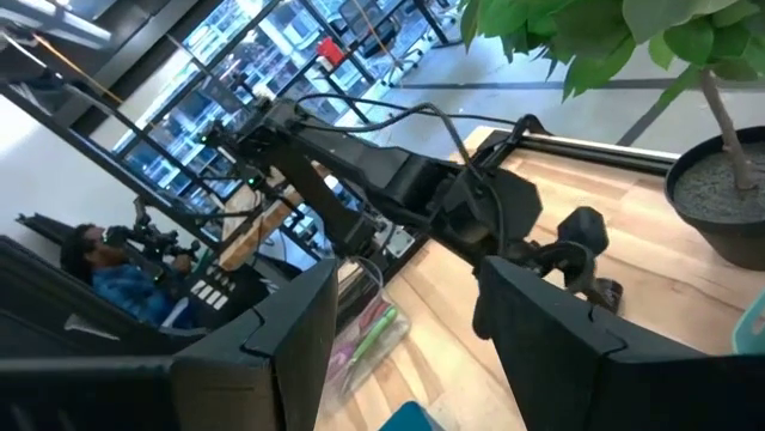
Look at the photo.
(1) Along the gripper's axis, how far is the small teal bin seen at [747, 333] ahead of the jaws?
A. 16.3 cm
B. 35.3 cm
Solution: A. 16.3 cm
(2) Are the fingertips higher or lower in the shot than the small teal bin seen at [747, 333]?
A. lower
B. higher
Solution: B. higher
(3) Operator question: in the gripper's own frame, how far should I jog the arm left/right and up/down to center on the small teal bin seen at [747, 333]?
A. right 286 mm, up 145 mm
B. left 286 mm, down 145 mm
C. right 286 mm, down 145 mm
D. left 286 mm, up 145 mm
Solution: C. right 286 mm, down 145 mm
